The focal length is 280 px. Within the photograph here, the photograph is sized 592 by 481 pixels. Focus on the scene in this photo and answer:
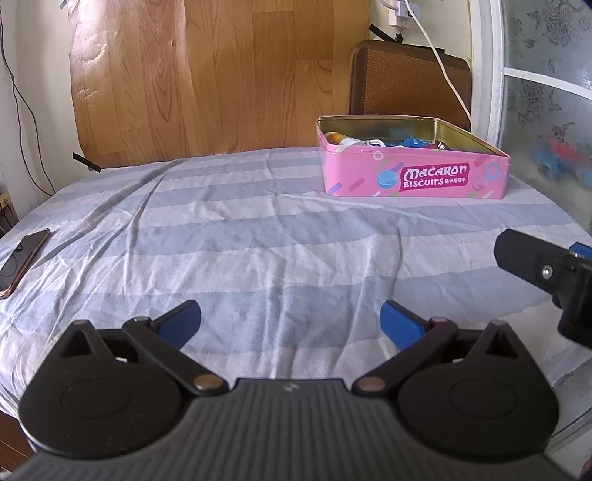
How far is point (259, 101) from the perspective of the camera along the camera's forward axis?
0.553 metres

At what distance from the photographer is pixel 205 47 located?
18.08 inches

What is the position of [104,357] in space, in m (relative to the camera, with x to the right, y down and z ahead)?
(-0.053, 0.034, 0.061)

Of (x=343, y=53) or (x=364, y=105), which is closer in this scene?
(x=343, y=53)

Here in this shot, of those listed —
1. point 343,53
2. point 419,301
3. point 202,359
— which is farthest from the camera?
point 343,53

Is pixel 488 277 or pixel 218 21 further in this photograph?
pixel 218 21

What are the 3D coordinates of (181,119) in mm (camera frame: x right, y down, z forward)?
(-246, -271, 550)

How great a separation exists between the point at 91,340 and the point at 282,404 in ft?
0.209

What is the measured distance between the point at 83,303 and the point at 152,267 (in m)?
0.085

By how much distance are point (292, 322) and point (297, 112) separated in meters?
0.524

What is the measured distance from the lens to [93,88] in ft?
1.531

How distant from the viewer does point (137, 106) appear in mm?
513

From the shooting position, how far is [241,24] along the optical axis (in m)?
0.439

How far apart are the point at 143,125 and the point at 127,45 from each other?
21.1cm

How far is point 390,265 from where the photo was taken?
0.756 ft

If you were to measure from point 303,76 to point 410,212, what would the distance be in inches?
16.32

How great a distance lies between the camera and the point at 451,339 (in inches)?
3.11

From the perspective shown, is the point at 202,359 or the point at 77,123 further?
the point at 77,123

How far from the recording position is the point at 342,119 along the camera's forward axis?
1.832 feet

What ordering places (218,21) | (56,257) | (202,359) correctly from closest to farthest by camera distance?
(202,359) < (56,257) < (218,21)

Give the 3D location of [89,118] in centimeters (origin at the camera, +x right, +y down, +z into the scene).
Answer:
(-50.3, -30.3, 50.7)

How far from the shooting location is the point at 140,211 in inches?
13.95
